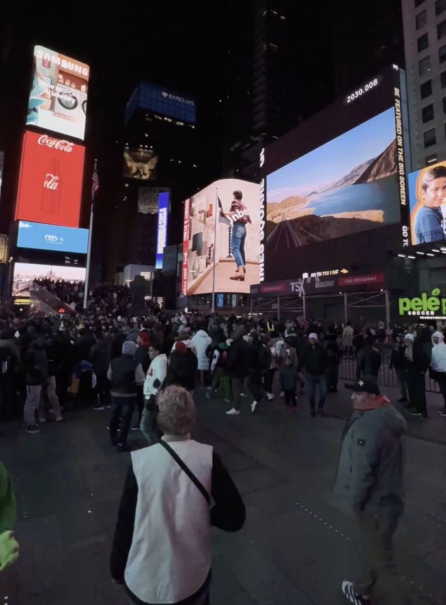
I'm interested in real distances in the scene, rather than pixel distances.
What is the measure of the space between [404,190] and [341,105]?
12.8m

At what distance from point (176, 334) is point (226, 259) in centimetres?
3924

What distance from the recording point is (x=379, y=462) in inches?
107

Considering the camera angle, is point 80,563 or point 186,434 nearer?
point 186,434

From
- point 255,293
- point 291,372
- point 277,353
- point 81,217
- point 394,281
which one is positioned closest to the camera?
point 291,372

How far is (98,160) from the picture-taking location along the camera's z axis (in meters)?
75.6

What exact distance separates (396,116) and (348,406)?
30.0 meters

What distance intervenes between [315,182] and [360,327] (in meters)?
20.0

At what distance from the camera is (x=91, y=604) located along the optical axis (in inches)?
111

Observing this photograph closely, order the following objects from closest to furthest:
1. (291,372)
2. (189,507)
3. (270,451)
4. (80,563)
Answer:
(189,507) < (80,563) < (270,451) < (291,372)

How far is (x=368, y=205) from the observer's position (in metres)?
31.2

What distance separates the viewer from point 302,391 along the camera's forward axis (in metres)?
11.7

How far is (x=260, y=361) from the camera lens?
912cm

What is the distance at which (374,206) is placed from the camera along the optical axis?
3070 centimetres

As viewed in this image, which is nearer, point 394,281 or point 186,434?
point 186,434

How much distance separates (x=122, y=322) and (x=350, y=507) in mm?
16113

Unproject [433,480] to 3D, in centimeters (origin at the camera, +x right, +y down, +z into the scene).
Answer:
(306, 259, 509)

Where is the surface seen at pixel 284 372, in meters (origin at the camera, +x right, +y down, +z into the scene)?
(1.61, 1.83, 9.16)

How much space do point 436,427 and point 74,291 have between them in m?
34.1

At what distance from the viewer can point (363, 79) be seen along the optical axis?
54.6m

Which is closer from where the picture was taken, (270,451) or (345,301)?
(270,451)

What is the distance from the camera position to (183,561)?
173cm

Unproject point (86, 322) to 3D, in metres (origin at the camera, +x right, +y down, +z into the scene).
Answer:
(-5.34, 0.78, 13.62)
